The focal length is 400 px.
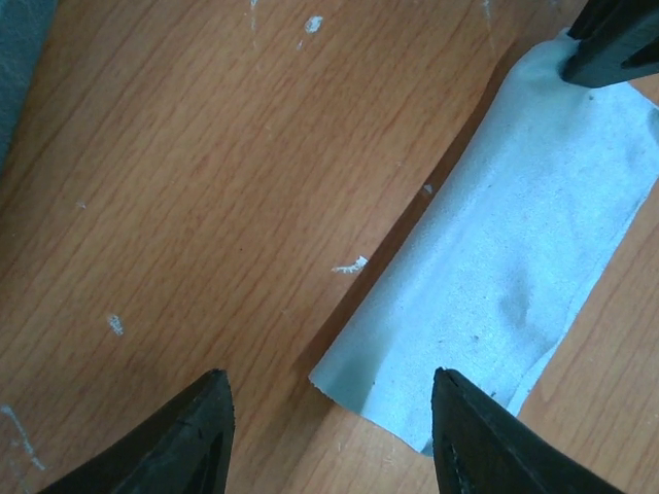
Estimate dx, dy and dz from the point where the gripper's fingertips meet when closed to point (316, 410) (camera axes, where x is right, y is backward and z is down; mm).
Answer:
(-4, -26, 14)

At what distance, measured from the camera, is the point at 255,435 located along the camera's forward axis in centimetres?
11.8

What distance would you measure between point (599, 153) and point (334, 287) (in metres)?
0.101

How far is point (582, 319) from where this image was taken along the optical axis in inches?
5.32

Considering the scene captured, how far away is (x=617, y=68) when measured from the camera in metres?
0.118

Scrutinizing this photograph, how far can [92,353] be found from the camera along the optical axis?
110 mm

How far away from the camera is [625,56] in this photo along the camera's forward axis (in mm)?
112

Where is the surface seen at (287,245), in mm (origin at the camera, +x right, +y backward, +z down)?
(-11, -119, -1)

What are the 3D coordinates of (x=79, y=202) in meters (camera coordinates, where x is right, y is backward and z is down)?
(-0.067, -0.109, -0.013)

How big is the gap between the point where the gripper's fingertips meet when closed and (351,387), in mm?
26

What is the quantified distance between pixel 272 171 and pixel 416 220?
0.153ft

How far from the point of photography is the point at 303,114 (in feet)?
0.390

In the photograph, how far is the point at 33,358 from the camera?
108 millimetres

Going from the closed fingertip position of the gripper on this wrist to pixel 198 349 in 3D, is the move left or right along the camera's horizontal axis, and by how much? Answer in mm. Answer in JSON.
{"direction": "left", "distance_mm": 38}

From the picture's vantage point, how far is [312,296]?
0.394 ft

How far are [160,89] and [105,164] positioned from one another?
2.6 centimetres

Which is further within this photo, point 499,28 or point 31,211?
point 499,28

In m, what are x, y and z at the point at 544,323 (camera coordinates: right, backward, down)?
(0.072, -0.132, 0.025)

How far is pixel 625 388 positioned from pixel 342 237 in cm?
11.3

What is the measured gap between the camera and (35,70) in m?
0.107

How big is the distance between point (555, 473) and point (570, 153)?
0.113 metres

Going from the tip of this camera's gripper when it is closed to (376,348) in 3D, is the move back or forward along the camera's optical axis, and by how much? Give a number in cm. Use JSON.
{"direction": "forward", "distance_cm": 2.4}

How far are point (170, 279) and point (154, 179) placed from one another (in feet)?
0.093
